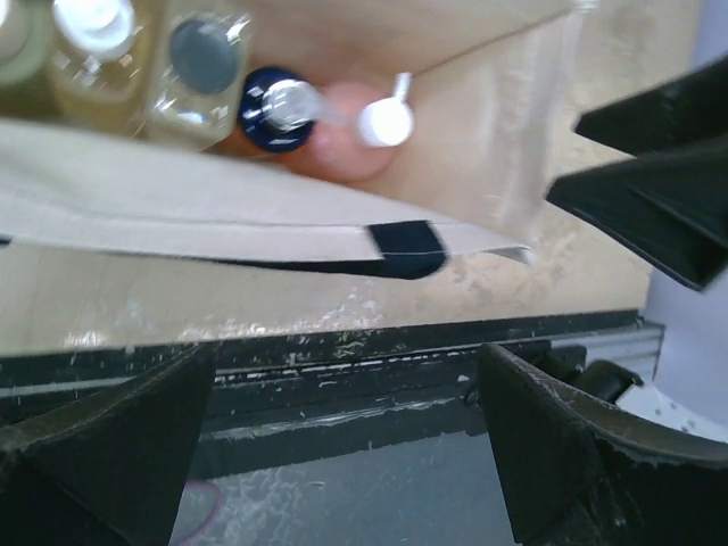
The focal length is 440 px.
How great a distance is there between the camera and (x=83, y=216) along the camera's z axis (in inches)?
6.79

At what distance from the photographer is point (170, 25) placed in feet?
0.745

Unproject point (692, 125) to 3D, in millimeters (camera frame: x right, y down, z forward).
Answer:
(186, -87, 251)

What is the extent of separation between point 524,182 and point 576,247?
0.431m

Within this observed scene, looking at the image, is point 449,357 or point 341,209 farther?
point 449,357

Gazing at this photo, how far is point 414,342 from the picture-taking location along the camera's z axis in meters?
0.543

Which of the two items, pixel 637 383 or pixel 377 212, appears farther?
pixel 637 383

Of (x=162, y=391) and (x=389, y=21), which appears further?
(x=389, y=21)

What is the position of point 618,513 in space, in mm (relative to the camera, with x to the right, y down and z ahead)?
(38, 36, 67)

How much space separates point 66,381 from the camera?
391 mm

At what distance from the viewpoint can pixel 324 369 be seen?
491 mm

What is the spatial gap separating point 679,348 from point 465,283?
455 millimetres

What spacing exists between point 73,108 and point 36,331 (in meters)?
0.223

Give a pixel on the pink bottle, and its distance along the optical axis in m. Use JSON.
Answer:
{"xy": [381, 124], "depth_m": 0.286}

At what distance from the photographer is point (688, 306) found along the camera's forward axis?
71.8cm

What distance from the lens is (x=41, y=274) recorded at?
1.182 feet

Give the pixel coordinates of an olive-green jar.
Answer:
[17, 47]

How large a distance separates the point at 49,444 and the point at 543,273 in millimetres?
619

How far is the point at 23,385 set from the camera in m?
0.377
